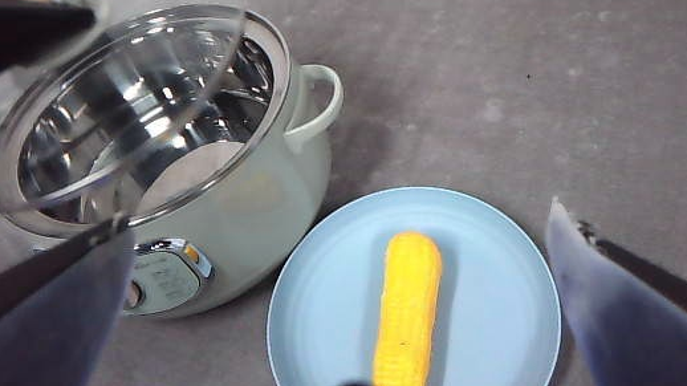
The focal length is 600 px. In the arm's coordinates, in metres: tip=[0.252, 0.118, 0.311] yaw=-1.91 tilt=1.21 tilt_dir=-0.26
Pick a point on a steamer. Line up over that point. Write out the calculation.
Steamer: pixel (243, 183)
Going straight down, the gripper lands: below the picture
Offset right in the picture ≈ -0.104 m
Offset up in the picture ≈ 0.181 m
Picture right, in the arm's axes = (cos(yaw), sin(yaw)) = (cos(-1.91), sin(-1.91)) = (-0.333, -0.943)
Picture up, in the arm's axes = (-sin(yaw), cos(yaw)) = (0.943, -0.333)
Move = offset right * picture right + offset up * picture up = -0.104 * (-0.333, -0.943) + 0.181 * (0.943, -0.333) = (0.205, 0.038) m
Target = tip + move = (0.252, 0.118) + (0.205, 0.038) = (0.457, 0.156) m
Length of the move = sqrt(0.205^2 + 0.038^2) = 0.208 m
Lined up before moving (within 0.02 m)? 0.208 >= 0.02, so no
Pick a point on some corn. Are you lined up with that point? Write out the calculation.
Corn: pixel (405, 324)
Going straight down, the gripper lands: below the picture
Offset right in the picture ≈ -0.009 m
Offset up in the picture ≈ 0.113 m
Picture right, in the arm's axes = (cos(yaw), sin(yaw)) = (cos(-1.91), sin(-1.91)) = (-0.333, -0.943)
Picture up, in the arm's axes = (-sin(yaw), cos(yaw)) = (0.943, -0.333)
Move = offset right * picture right + offset up * picture up = -0.009 * (-0.333, -0.943) + 0.113 * (0.943, -0.333) = (0.110, -0.029) m
Target = tip + move = (0.252, 0.118) + (0.110, -0.029) = (0.362, 0.089) m
Length of the move = sqrt(0.110^2 + (-0.029)^2) = 0.114 m
Lined up (within 0.02 m)? 0.114 >= 0.02, so no
